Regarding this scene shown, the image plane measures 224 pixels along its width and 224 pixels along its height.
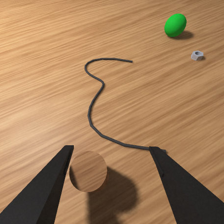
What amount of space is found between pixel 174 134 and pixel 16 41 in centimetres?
39.5

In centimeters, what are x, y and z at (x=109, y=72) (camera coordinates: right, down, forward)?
(-0.5, -7.0, 23.1)

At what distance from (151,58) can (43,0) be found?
1.591 ft

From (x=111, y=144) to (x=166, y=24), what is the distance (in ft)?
0.880

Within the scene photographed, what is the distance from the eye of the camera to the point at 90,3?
412mm

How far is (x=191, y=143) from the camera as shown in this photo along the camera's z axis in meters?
0.161

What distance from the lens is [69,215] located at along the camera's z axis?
12.0 cm

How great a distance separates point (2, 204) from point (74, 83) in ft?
0.595

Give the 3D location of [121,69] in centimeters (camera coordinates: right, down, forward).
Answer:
(1.6, -7.7, 23.5)

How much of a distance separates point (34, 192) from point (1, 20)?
0.532 meters

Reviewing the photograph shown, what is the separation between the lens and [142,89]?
20.8 centimetres

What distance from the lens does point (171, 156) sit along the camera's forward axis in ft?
0.498

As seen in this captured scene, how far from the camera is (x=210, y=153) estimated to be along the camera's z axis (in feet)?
0.506

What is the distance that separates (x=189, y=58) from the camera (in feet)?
0.816

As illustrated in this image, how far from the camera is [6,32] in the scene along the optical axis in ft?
1.072

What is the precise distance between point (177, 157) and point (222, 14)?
39.6cm

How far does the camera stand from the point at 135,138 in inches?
6.45

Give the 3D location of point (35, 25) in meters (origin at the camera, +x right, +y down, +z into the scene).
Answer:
(-0.214, -0.239, 0.341)
